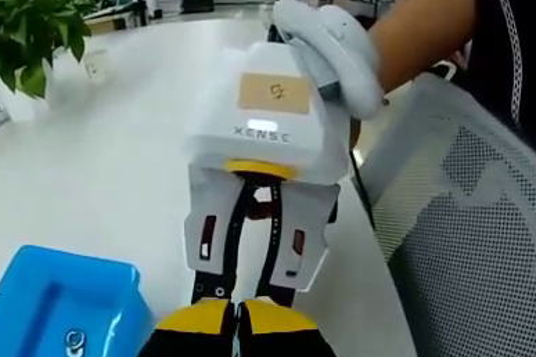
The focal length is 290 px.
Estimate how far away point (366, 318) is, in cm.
19.9
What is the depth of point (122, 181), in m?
0.355
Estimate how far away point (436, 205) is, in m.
0.258
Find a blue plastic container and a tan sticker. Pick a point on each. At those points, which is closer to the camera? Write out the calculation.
Blue plastic container: at (67, 316), depth ≈ 20.1 cm
Tan sticker: at (263, 92), depth ≈ 10.6 cm
Comparison: 10.6 < 20.1
Answer: tan sticker
